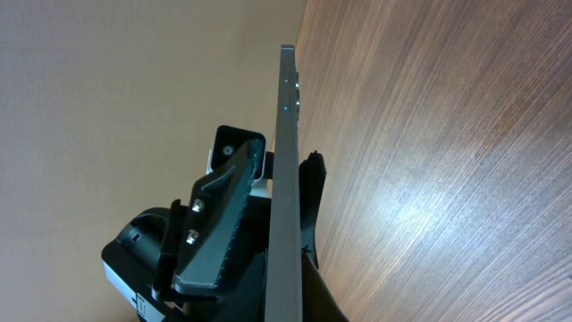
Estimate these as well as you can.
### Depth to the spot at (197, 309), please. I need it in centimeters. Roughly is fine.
21 cm.

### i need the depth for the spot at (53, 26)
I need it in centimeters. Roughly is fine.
35 cm.

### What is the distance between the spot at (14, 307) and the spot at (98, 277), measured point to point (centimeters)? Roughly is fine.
13 cm.

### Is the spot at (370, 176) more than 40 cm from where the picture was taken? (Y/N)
Y.

